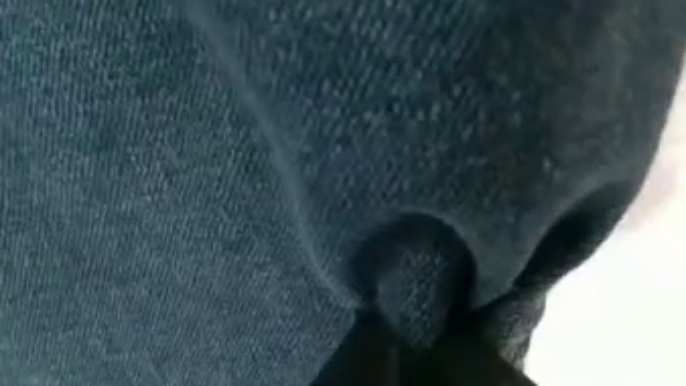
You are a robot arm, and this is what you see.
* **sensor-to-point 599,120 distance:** 8 cm
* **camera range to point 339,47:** 8 cm
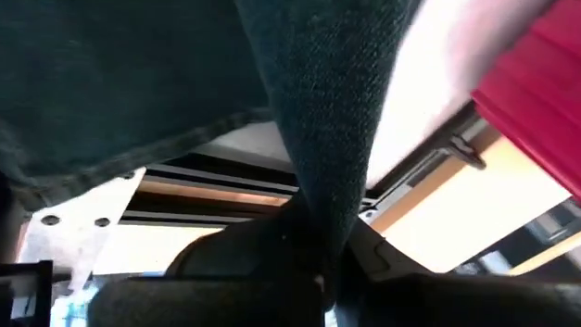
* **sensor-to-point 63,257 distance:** 24 cm
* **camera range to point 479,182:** 43 cm
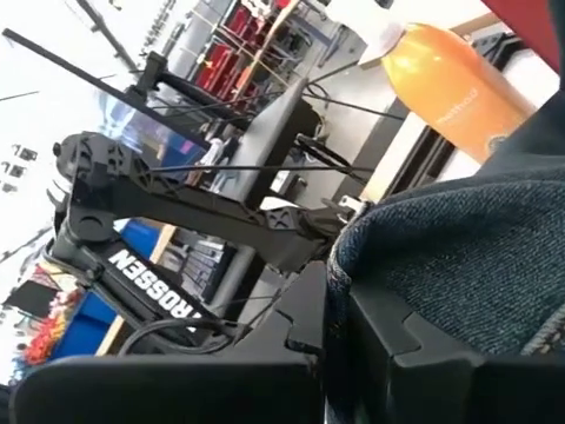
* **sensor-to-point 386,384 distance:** 6 cm
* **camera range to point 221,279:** 102 cm
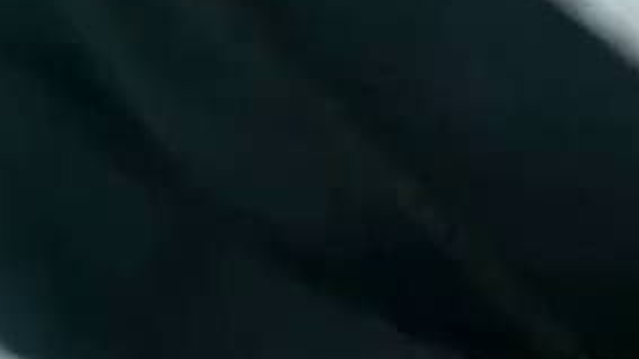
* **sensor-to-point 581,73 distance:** 22 cm
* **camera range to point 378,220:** 23 cm
